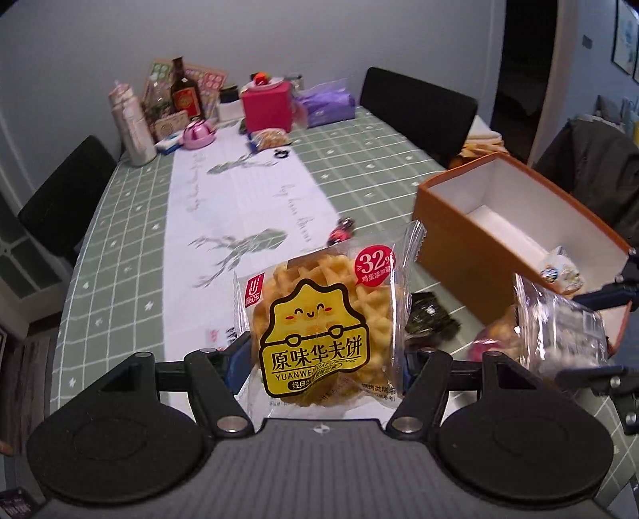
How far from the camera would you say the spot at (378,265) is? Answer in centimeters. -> About 12.8 centimeters
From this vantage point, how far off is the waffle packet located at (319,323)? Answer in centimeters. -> About 12.7 centimeters
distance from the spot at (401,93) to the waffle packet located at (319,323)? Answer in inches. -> About 33.0 inches
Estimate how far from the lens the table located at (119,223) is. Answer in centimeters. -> About 52.4 centimeters
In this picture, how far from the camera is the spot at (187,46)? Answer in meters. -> About 0.673 meters
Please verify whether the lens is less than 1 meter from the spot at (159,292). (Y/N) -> Y
